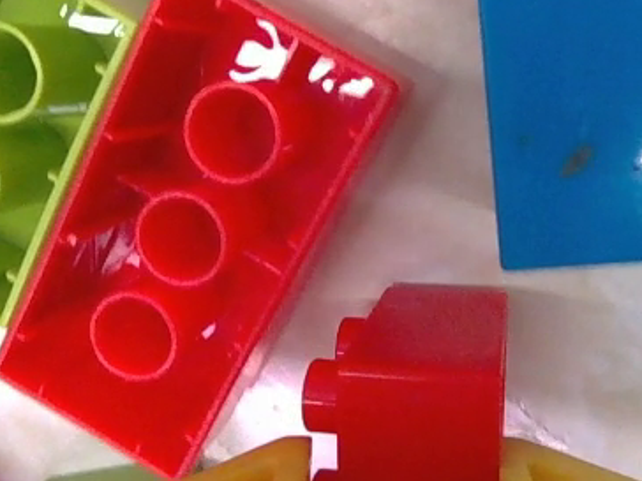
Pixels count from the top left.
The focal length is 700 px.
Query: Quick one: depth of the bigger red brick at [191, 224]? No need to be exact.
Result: 0.10 m
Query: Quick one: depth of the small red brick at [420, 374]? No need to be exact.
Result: 0.08 m
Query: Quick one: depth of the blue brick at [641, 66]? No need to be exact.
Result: 0.07 m
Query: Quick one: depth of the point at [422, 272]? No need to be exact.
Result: 0.11 m
